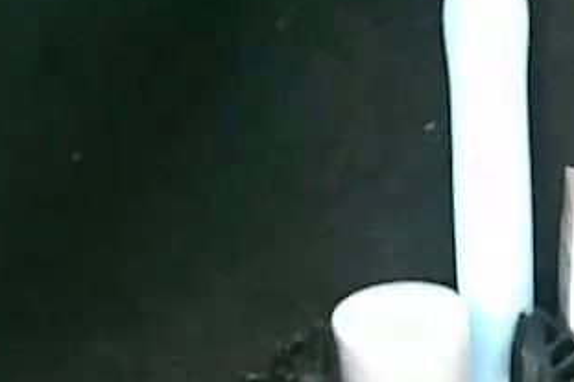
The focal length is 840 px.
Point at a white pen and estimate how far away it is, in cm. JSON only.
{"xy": [486, 4], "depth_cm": 11.1}
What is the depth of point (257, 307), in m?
0.13
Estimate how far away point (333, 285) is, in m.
0.13
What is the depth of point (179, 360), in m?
0.14
